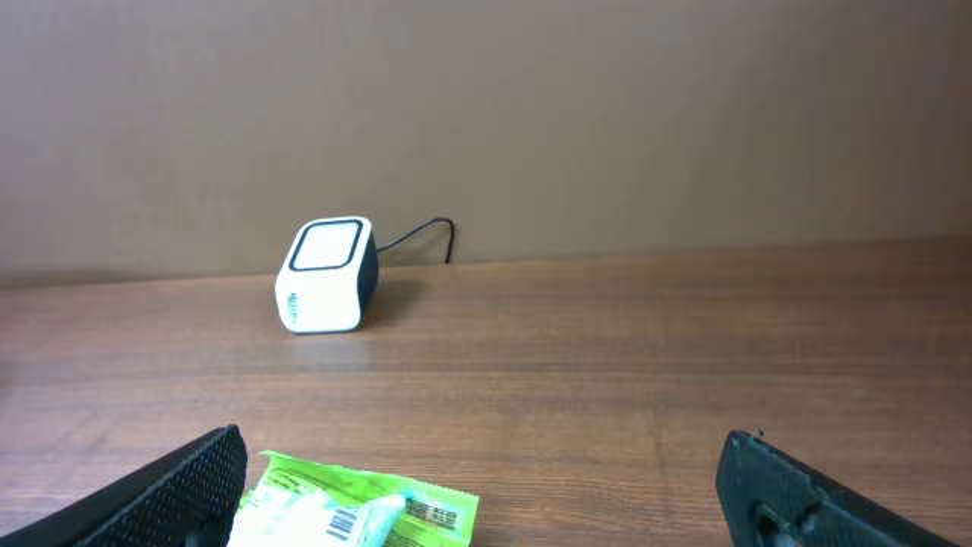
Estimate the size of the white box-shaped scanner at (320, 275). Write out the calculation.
Actual size ≈ 10.4 cm
Edge pixels: (278, 275), (377, 275)
Apparent size = 377 - 278 = 99 px
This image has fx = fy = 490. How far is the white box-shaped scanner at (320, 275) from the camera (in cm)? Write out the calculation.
Distance = focal length × actual size / apparent size = 490 × 10.4 / 99 = 51.5 cm
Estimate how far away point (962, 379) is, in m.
0.35
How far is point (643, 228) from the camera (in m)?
0.60
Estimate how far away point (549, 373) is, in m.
0.41
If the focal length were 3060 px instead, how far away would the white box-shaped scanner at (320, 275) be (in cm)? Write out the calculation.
Distance = focal length × actual size / apparent size = 3060 × 10.4 / 99 = 321.5 cm
